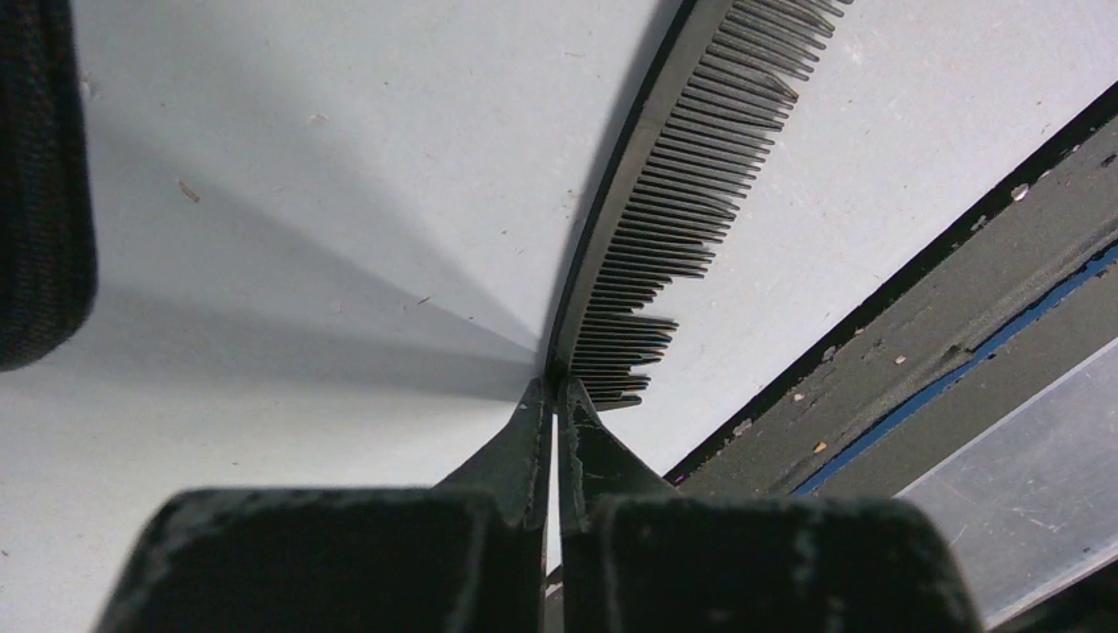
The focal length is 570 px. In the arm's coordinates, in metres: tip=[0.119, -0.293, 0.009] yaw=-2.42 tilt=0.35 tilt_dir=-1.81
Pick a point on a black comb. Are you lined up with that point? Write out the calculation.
Black comb: pixel (691, 160)
Where the gripper would land: (555, 385)
Error right in the image ≈ 0.030 m
Error up in the image ≈ 0.060 m
Image right, in the arm's axes = (cos(yaw), sin(yaw)) = (cos(-2.42), sin(-2.42)) = (-0.751, -0.661)
Image up, in the arm's axes = (-sin(yaw), cos(yaw)) = (0.661, -0.751)
Move = error right * image right + error up * image up = 0.030 * (-0.751, -0.661) + 0.060 * (0.661, -0.751) = (0.017, -0.065) m
Goal = tip + move = (0.119, -0.293) + (0.017, -0.065) = (0.136, -0.358) m
Distance to move = sqrt(0.017^2 + (-0.065)^2) = 0.067 m
Lined up (within 0.02 m)? 0.067 >= 0.02, so no
